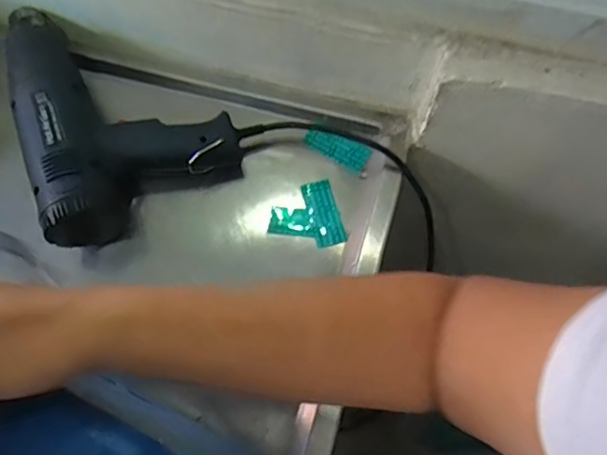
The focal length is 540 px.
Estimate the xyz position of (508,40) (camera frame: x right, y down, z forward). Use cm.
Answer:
(16.2, -14.7, 43.1)

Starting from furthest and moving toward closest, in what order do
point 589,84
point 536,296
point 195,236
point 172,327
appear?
point 195,236, point 589,84, point 536,296, point 172,327

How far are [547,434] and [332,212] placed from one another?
0.316m

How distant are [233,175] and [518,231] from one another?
0.331m

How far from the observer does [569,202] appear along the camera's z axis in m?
0.556

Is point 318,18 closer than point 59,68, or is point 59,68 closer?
point 318,18

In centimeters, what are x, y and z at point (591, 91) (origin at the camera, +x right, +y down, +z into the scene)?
(22.2, -10.4, 41.9)

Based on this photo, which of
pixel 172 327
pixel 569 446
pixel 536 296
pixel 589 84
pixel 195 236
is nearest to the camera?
pixel 569 446

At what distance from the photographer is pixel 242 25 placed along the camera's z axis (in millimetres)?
499

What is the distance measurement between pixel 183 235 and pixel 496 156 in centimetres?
30.7

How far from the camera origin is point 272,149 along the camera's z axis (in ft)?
1.801

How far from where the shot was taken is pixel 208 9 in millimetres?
494

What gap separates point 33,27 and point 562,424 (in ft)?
1.834

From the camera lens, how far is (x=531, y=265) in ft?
2.197

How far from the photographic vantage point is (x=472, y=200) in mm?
593

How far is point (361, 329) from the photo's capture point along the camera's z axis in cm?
29.8

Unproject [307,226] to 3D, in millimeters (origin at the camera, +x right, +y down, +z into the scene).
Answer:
(4, -1, 509)

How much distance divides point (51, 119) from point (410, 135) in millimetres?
326

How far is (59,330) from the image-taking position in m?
0.246

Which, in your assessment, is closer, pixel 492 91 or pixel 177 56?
pixel 492 91

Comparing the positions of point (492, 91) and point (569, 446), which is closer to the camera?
point (569, 446)

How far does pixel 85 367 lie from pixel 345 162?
346mm

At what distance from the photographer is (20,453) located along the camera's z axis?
10.65 inches
